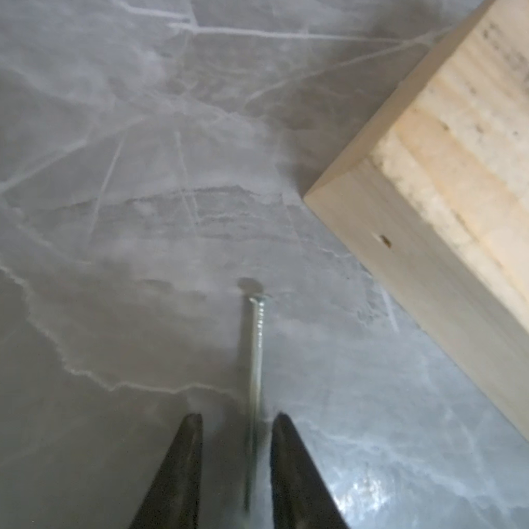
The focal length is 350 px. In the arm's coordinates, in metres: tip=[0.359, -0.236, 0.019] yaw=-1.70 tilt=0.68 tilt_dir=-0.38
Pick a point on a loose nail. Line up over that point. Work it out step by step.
Loose nail: at (255, 358)
Going straight down, the gripper lands at: (230, 429)
Gap right in the image ≈ 0.008 m
Gap up in the image ≈ 0.018 m
Image right, in the arm's axes = (cos(yaw), sin(yaw)) = (cos(-1.70), sin(-1.70)) = (-0.129, -0.992)
Image up, in the arm's axes = (-sin(yaw), cos(yaw)) = (0.992, -0.129)
Move = gap right × image right + gap up × image up = 0.008 × (-0.129, -0.992) + 0.018 × (0.992, -0.129) = (0.017, -0.010) m
New position = tip + move = (0.359, -0.236) + (0.017, -0.010) = (0.376, -0.246) m
Distance to move = √(0.017² + (-0.010)²) = 0.01972 m
Lined up before the move (within 0.02 m)? 0.01972 < 0.02, so yes
